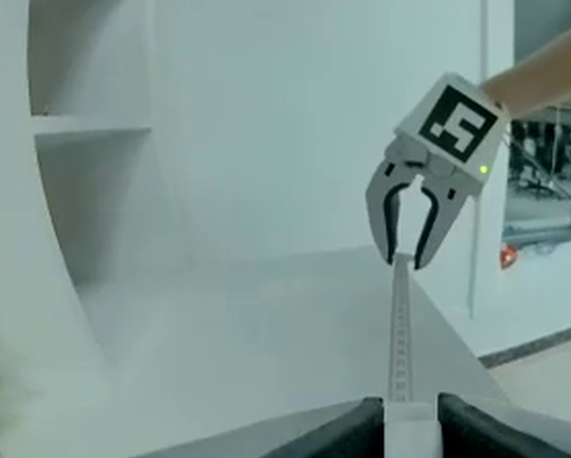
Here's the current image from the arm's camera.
### Can you tell how far the spot at (261, 411) is from the camera in m?
0.247 meters

### Hey, which is nearer the camera, the spot at (473, 19) or the spot at (543, 93)?
The spot at (543, 93)

### Distance from the spot at (150, 278) to the spot at (543, 93) in m?
0.629 meters

### Is the spot at (296, 153) less than 0.4 meters away from where the picture was taken? (Y/N)
N

